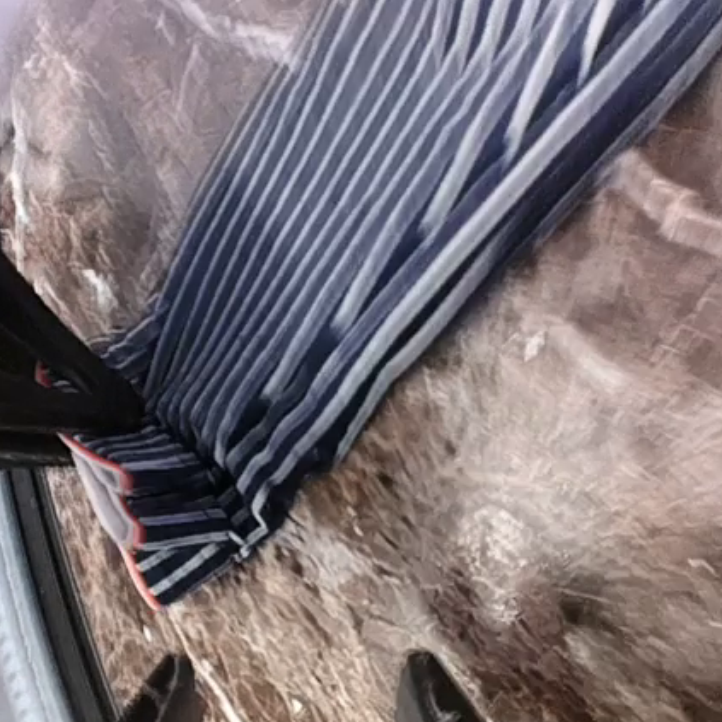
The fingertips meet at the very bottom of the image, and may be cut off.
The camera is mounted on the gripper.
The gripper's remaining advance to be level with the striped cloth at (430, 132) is 7.2 centimetres.
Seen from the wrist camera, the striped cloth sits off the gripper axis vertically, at 9.1 centimetres up.
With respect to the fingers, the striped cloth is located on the right.
